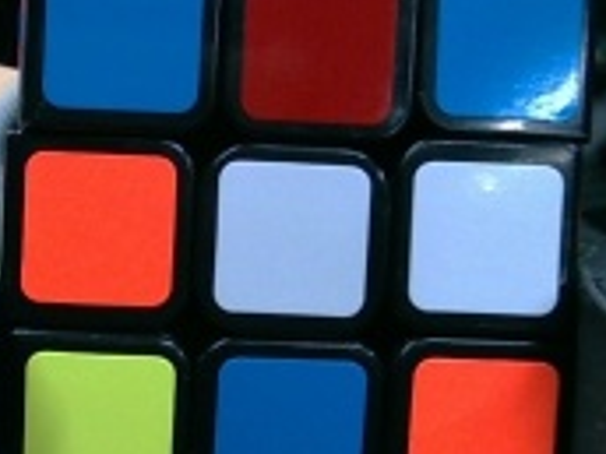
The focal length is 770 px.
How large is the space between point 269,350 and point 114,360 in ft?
0.057

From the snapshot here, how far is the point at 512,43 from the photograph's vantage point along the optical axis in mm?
87

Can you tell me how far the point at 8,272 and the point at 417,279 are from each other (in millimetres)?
45

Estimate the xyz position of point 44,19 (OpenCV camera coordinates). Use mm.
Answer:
(-28, -22, 78)

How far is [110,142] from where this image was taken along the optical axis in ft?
0.265

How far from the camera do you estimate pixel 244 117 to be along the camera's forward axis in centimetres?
8.3

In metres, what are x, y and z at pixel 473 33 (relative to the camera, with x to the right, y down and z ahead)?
(0.018, -0.021, 0.086)

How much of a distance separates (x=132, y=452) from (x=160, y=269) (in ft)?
0.069

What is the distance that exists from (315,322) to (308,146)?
0.020 metres

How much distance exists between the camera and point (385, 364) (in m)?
0.089

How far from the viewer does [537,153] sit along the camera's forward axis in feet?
0.292

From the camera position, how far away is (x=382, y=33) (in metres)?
0.084

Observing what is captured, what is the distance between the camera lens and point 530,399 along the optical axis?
9.0 centimetres

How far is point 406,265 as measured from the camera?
8.8 cm

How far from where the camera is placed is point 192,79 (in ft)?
0.267

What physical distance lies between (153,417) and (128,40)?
0.136 feet

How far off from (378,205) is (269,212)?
0.012 metres

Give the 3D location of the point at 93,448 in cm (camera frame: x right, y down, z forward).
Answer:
(-2.4, 2.5, 8.3)
